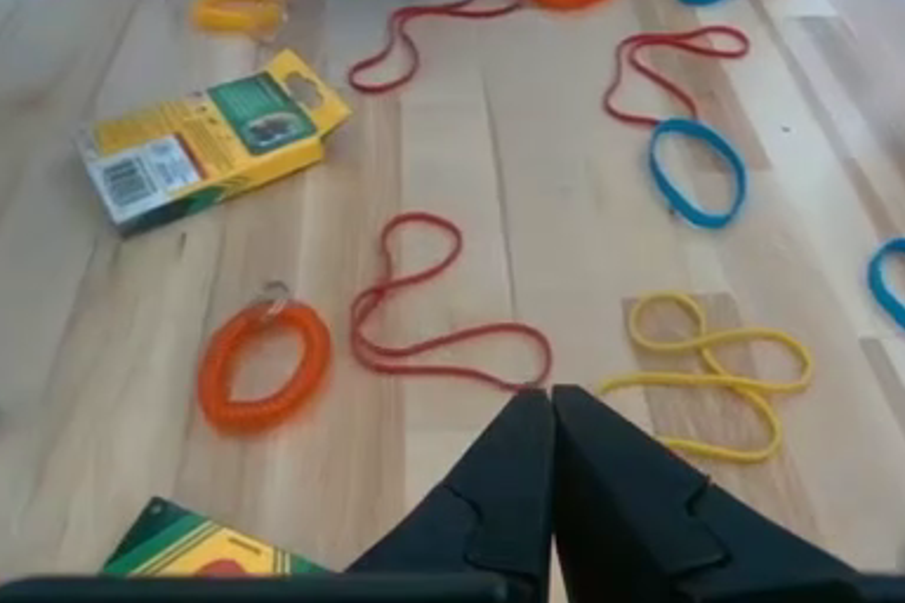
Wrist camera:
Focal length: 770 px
(1) How far would the fingers have to move in a straight line to touch the yellow-green crayon box at 206,147? Give it in cm.
Solution: 28.9
(2) whats the distance to the orange coil at 236,418 from the gripper fingers
Give it in cm.
Solution: 18.5
